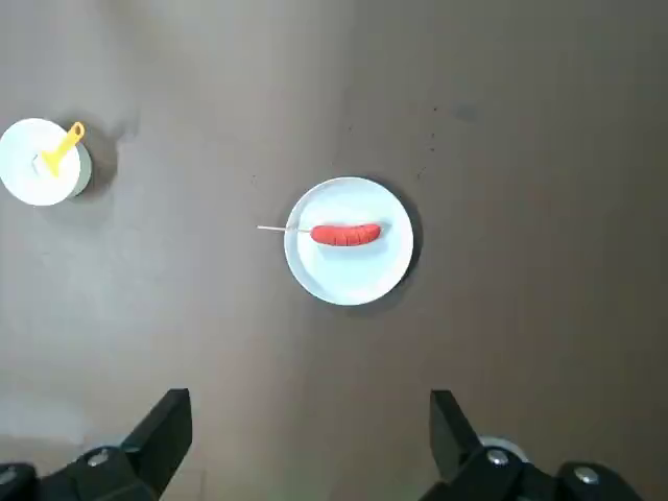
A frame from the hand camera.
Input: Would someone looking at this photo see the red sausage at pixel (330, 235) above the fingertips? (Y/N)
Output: Y.
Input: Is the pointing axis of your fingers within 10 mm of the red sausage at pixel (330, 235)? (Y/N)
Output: N
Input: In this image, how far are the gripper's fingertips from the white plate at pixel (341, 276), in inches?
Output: It's 17.6 in.
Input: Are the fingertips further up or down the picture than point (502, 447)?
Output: In the picture, the fingertips appear further up.
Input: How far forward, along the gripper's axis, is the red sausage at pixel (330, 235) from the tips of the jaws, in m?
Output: Something like 0.417 m.
